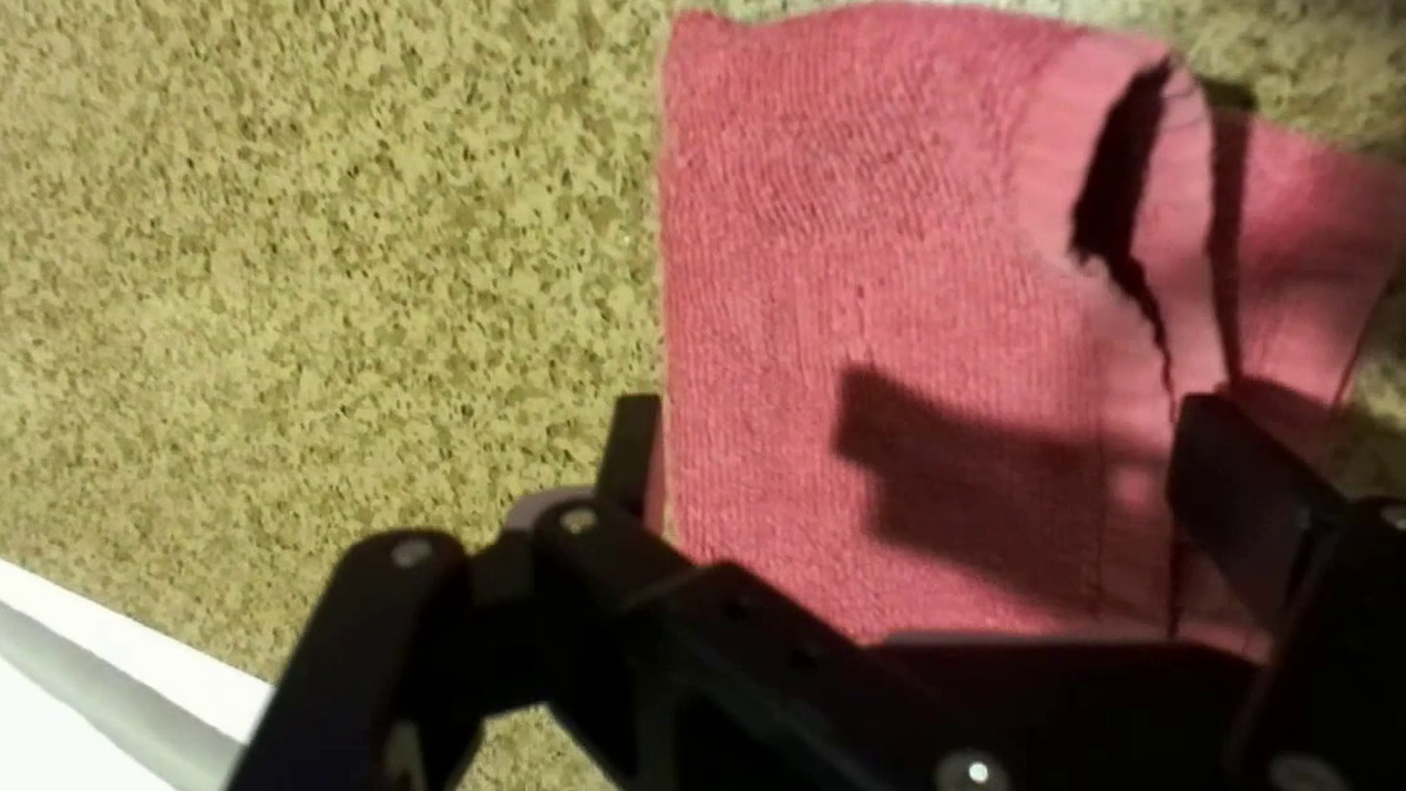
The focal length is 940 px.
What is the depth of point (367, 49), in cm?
26.9
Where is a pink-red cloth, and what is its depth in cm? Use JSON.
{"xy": [999, 250], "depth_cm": 18.9}
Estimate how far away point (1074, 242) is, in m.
0.152
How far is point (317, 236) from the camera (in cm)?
29.8
